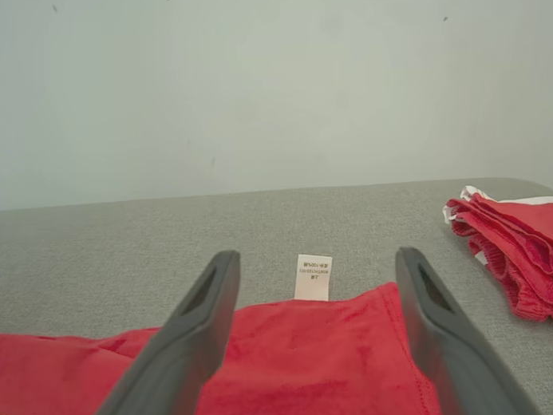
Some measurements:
Depth to the point at x=377, y=370, please. Roughly is fine. Spell it out.
Two hundred ten millimetres.
Given the point at x=365, y=211 and the point at x=479, y=113, return the one farther from the camera.
The point at x=479, y=113.
Give me the range from the camera to the point at x=393, y=98. Roughly is fine. Spell it out.
Six hundred twenty millimetres.
Need depth of the point at x=49, y=117 from the camera. Roughly is fine. Spell it out.
Six hundred seventy-eight millimetres.
At what distance from the camera does the point at x=434, y=326 appear? Roughly is fine. Spell it out.
Seventy-seven millimetres.
Find the depth of the point at x=177, y=401. Roughly is fine. Spell it out.
Sixty-seven millimetres.
